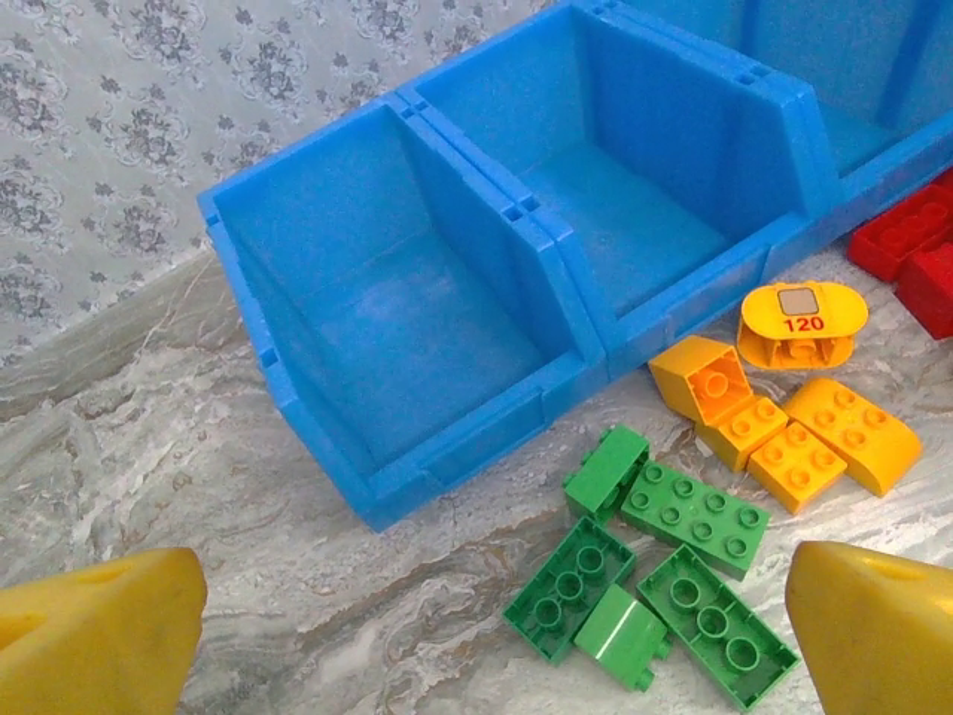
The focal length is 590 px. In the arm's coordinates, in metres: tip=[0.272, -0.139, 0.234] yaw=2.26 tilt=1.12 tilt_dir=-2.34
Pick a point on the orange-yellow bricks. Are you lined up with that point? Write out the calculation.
Orange-yellow bricks: pixel (788, 435)
Where the gripper would land if lowered vertically: below the image
Offset right in the image: about 0.109 m
Offset up in the image: about 0.120 m
Image right, in the arm's axes = (cos(yaw), sin(yaw)) = (cos(2.26), sin(2.26)) = (-0.636, 0.772)
Image up, in the arm's axes = (-sin(yaw), cos(yaw)) = (-0.772, -0.636)
Move = offset right * image right + offset up * image up = 0.109 * (-0.636, 0.772) + 0.120 * (-0.772, -0.636) = (-0.162, 0.008) m
Target = tip + move = (0.272, -0.139) + (-0.162, 0.008) = (0.110, -0.131) m
Length of the move = sqrt((-0.162)^2 + 0.008^2) = 0.162 m
Lined up (within 0.02 m)? 0.162 >= 0.02, so no
